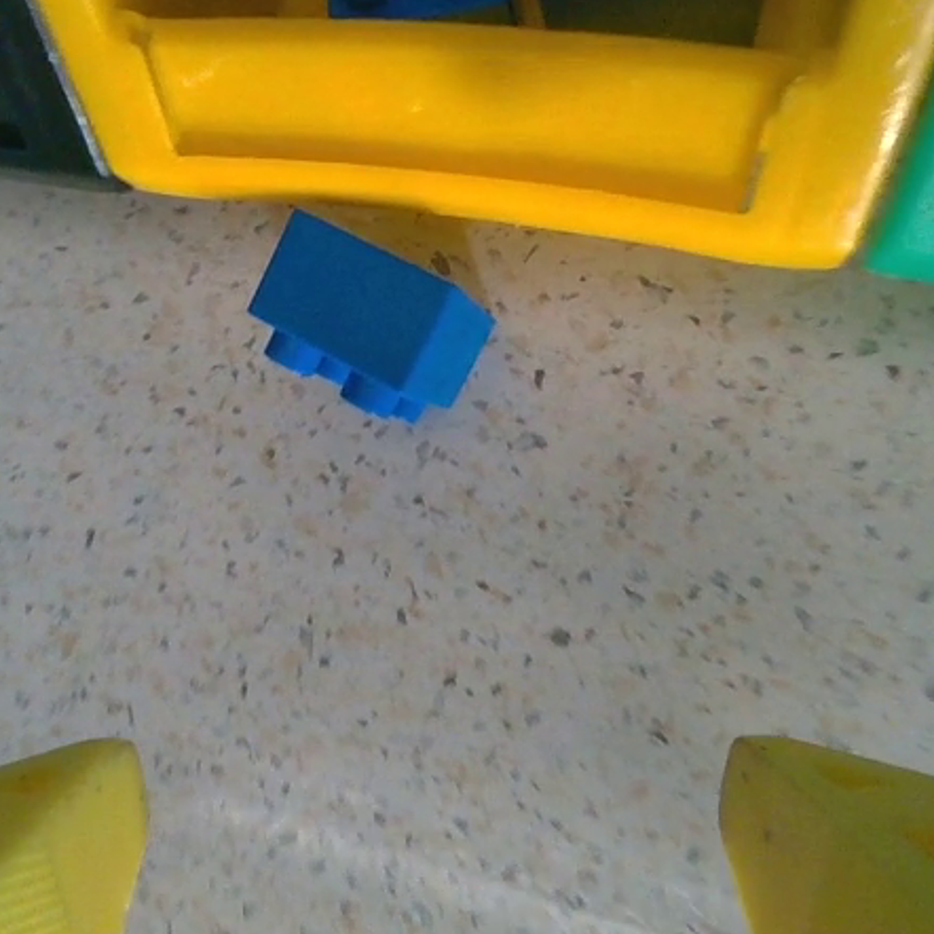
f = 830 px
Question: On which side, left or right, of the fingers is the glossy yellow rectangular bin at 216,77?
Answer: Left.

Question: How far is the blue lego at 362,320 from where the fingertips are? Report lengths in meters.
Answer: About 0.071 meters.

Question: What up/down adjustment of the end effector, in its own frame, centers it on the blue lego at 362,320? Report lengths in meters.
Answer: 0.036 meters up.

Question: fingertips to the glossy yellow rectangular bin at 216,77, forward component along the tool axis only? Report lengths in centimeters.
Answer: About 6.9 centimeters.

